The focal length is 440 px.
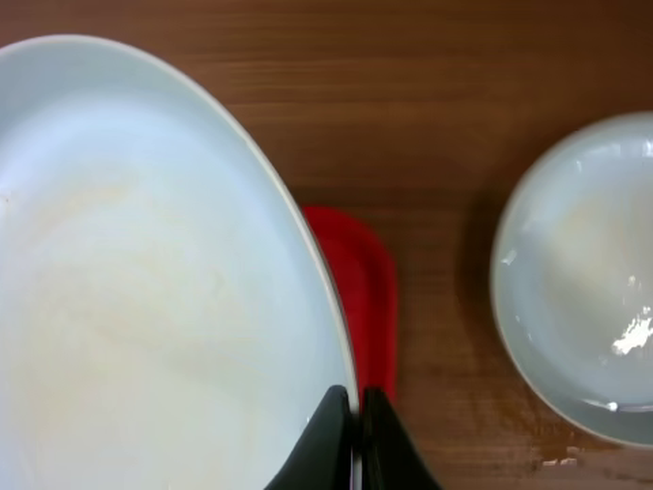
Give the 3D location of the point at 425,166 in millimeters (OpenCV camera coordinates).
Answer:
(59, -47, 261)

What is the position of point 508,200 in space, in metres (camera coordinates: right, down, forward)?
(0.109, -0.026, 0.257)

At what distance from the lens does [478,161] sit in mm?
259

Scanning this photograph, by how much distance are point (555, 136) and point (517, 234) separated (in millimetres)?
69

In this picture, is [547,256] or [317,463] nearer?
[317,463]

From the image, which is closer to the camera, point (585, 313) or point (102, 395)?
point (102, 395)

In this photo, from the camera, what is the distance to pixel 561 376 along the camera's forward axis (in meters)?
0.242

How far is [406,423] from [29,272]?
20.9 cm

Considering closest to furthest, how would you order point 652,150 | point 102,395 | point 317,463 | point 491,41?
point 317,463
point 102,395
point 652,150
point 491,41

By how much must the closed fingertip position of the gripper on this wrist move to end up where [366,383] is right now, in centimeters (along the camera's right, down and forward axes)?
(1.8, 4.6, 16.1)

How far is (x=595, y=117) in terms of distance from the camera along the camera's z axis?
25.4 cm

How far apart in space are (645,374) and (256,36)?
1.001ft

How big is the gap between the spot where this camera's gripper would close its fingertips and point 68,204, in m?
0.090

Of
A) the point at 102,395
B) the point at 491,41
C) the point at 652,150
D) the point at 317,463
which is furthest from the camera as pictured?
the point at 491,41

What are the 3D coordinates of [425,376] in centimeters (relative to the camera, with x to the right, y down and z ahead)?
(5.9, 7.8, 25.8)

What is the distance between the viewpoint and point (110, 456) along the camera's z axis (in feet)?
0.384

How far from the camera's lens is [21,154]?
0.409 ft

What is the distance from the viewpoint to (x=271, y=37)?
10.67 inches

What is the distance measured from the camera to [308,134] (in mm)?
267

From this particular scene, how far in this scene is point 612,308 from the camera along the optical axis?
0.241 meters

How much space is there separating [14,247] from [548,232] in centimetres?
24.0

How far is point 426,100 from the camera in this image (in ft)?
0.861

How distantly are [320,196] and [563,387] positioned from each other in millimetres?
178

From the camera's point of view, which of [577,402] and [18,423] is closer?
[18,423]

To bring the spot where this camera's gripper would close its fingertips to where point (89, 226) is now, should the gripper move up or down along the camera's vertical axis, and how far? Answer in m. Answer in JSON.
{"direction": "up", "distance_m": 0.039}

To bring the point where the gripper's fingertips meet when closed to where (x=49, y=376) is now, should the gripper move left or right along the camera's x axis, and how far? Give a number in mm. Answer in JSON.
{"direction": "left", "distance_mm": 80}

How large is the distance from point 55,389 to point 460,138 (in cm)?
23.0
